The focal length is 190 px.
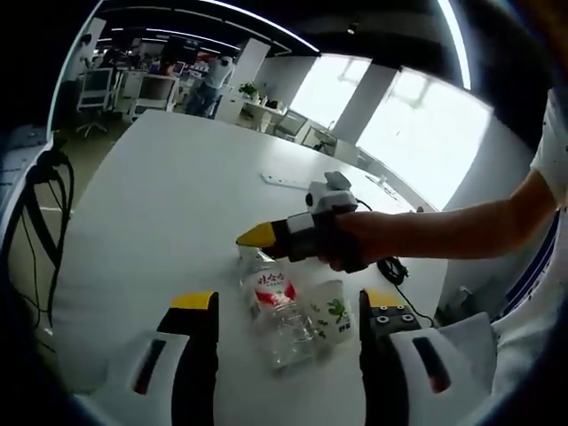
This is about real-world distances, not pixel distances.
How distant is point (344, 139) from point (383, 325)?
11.279 feet

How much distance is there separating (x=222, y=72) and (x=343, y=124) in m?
2.280

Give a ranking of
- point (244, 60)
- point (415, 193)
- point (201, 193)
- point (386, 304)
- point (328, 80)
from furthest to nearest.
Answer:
point (244, 60) → point (328, 80) → point (415, 193) → point (201, 193) → point (386, 304)

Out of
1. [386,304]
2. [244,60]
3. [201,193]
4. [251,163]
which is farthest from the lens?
[244,60]

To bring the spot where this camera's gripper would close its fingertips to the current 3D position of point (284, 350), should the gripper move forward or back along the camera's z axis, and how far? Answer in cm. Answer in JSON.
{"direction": "forward", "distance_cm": 3.7}

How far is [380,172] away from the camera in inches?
102.47

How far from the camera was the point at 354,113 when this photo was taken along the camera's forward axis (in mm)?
2910

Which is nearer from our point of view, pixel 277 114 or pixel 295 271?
pixel 295 271

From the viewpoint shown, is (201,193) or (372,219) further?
(201,193)

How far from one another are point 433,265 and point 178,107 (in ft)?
11.590

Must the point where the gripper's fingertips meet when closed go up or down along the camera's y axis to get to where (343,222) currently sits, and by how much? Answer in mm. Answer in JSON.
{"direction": "up", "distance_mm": 36}

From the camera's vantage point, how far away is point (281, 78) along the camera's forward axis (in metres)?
4.568

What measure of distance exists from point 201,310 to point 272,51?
708.9cm

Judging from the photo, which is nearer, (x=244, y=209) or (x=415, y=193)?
(x=244, y=209)

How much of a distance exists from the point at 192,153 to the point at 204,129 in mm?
294

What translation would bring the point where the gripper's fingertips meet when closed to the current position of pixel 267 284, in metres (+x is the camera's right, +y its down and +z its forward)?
(-0.022, 0.031, 0.073)

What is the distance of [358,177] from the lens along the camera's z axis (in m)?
1.342

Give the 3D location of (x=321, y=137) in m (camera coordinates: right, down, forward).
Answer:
(0.585, -1.351, 3.186)

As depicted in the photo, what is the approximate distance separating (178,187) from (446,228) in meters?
0.466

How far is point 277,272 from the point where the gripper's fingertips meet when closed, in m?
0.095

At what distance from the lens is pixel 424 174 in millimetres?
2082

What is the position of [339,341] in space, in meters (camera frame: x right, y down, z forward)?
(0.060, 0.157, 0.180)

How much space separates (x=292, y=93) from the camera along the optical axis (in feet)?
13.764

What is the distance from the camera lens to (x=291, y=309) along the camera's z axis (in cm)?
18.4

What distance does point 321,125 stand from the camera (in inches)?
137.93

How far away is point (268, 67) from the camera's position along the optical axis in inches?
203.44

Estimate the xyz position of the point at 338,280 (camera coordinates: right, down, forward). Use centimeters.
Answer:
(6.6, 9.4, 23.4)
